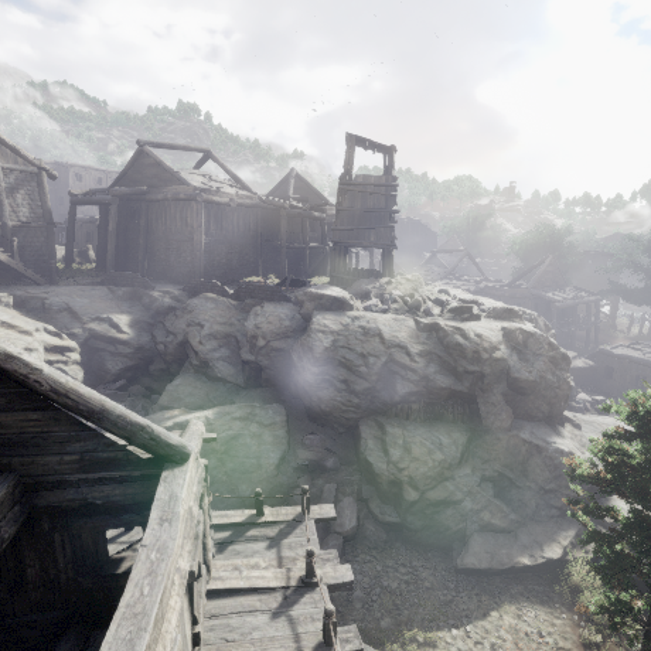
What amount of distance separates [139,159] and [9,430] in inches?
1033

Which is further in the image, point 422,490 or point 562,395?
point 562,395

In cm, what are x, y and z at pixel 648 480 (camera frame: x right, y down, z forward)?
(677, 324, 893)

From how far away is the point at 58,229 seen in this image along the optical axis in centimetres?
4186

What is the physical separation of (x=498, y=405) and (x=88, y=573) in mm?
13067

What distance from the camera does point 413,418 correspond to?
16.3 m

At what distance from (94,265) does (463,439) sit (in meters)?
31.0

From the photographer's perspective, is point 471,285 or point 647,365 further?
point 471,285

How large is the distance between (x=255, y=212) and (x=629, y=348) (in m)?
28.4

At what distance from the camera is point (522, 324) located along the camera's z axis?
17.8m

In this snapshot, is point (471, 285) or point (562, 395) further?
point (471, 285)

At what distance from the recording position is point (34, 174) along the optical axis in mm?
26155

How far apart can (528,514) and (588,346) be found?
34558 mm

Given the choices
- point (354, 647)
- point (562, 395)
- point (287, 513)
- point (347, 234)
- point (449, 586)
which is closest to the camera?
point (354, 647)

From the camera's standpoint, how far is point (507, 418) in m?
15.8

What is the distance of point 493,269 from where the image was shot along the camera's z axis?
64.5 metres

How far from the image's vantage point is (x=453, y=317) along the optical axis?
18.5 meters

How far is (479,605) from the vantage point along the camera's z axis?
39.9ft

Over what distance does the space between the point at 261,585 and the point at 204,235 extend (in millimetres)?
22186

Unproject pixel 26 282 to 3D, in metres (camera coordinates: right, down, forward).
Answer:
(-15.22, -2.24, 24.73)

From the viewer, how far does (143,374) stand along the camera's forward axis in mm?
23621

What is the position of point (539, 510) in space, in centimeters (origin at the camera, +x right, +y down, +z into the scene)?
(717, 614, 1455)

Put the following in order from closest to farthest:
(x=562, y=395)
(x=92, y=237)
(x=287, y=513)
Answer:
(x=287, y=513) → (x=562, y=395) → (x=92, y=237)
